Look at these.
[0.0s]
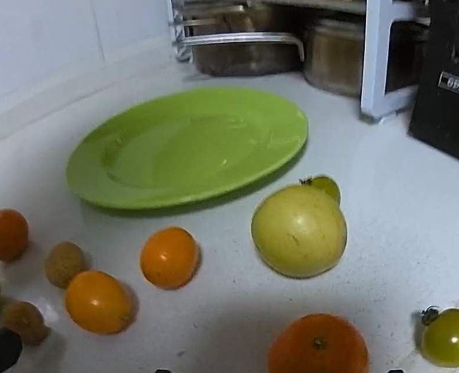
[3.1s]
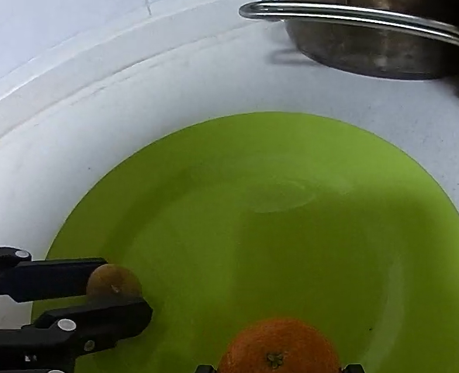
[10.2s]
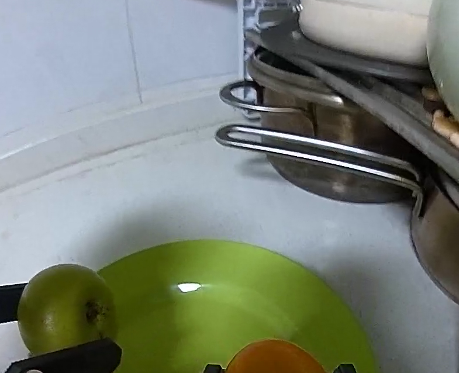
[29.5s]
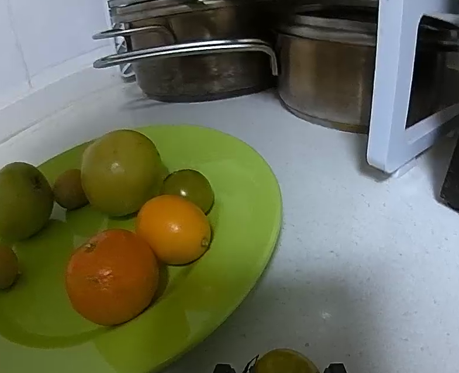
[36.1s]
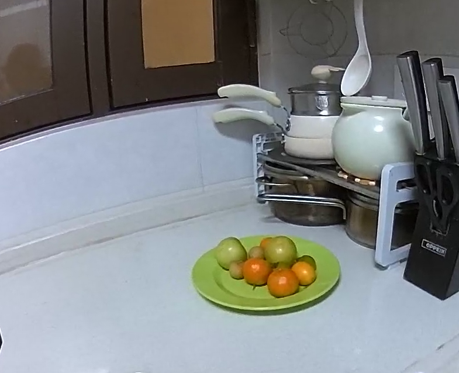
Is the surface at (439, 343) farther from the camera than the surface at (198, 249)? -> No
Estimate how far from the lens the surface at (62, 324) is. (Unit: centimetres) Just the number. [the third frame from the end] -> 13.2
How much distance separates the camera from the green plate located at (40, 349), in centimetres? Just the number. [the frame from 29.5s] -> 13.6
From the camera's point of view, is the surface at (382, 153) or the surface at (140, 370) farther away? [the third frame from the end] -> surface at (382, 153)
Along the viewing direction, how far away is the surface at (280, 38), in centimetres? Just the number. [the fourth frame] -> 28.9
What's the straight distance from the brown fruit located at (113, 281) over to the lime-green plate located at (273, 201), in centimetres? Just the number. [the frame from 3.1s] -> 9.3
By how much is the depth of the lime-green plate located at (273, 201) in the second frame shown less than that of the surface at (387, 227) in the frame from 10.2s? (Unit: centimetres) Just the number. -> 9.8
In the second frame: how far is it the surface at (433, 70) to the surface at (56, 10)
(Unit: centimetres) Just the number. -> 37.5
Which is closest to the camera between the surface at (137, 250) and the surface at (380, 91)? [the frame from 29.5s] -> surface at (137, 250)
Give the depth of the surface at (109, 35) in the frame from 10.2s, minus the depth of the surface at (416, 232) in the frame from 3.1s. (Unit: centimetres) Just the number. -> 21.4
